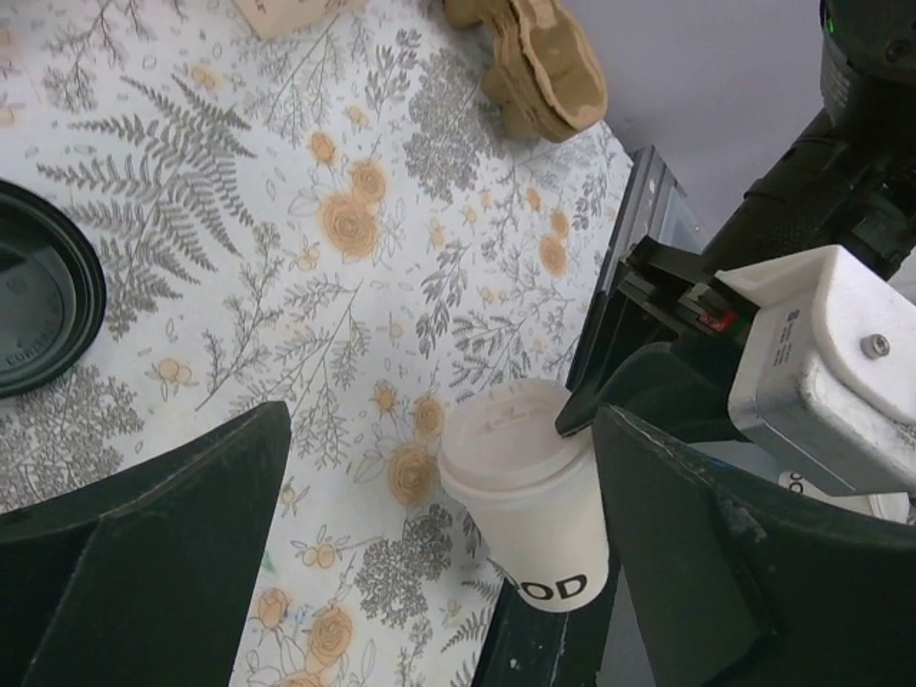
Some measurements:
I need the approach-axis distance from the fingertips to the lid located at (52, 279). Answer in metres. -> Estimated 0.100 m.
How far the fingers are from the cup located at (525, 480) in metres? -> Looks like 0.138 m.
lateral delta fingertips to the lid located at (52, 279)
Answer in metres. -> 0.176 m left.
